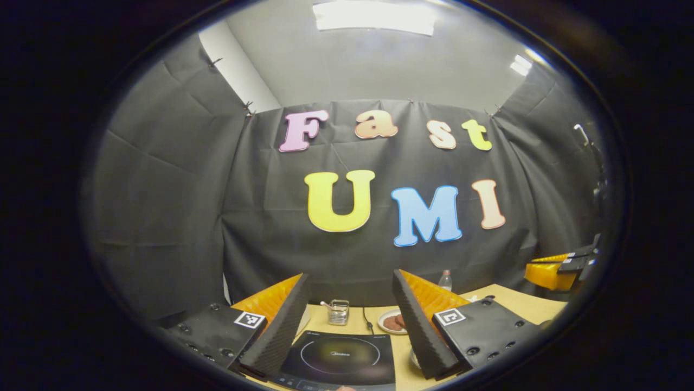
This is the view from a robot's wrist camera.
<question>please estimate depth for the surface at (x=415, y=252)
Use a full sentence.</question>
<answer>In camera coordinates, the surface at (x=415, y=252) has a depth of 76.6 cm.</answer>
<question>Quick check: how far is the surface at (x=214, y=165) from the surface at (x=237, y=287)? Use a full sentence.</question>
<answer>Taking depth into account, the surface at (x=214, y=165) and the surface at (x=237, y=287) are 82.5 cm apart.</answer>
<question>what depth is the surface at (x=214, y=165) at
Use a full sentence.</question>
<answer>The estimated depth of the surface at (x=214, y=165) from the camera is 79.8 cm.</answer>
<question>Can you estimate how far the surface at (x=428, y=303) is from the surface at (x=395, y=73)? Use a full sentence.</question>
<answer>The segment joining the surface at (x=395, y=73) and the surface at (x=428, y=303) has a length of 266.4 cm.</answer>
